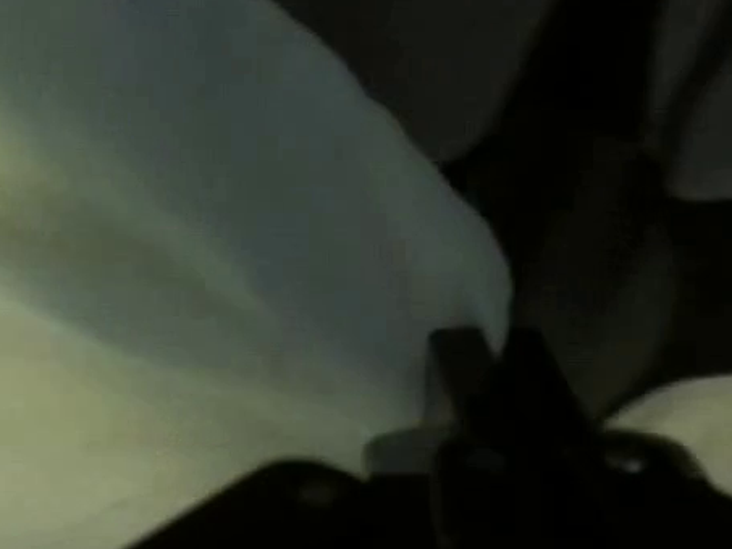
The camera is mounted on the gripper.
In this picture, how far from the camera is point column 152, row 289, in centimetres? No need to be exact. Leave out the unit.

17

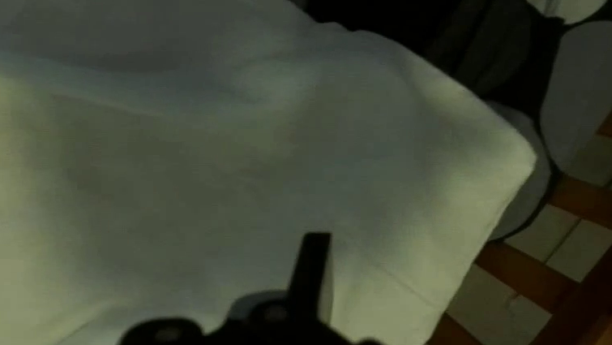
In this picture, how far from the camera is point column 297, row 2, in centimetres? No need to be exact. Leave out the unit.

44

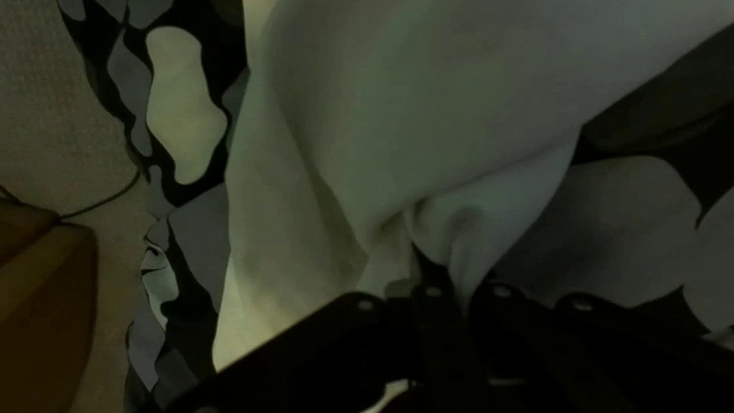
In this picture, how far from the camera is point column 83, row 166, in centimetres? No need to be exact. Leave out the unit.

105

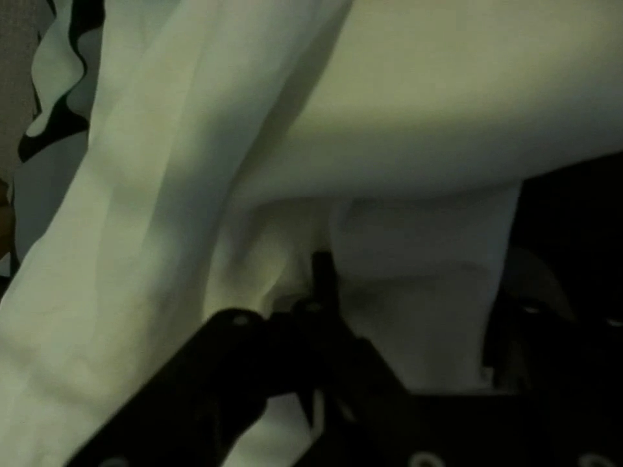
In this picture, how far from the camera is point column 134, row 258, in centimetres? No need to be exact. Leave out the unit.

16

